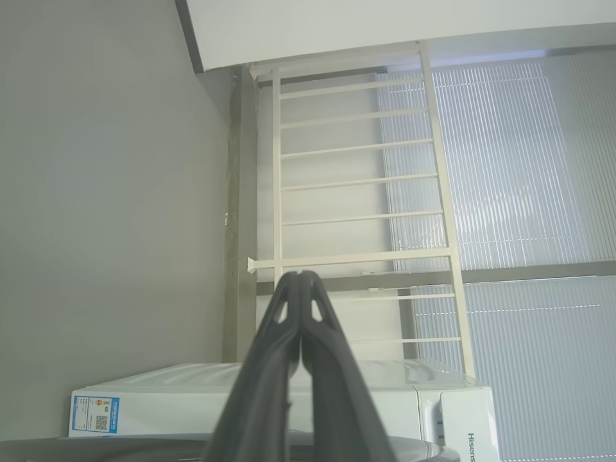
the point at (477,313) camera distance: 1.27 meters.
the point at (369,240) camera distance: 1.38 meters.
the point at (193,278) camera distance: 1.04 meters.
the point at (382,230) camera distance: 1.38 meters.
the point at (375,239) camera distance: 1.38 meters.
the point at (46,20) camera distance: 0.59 meters.
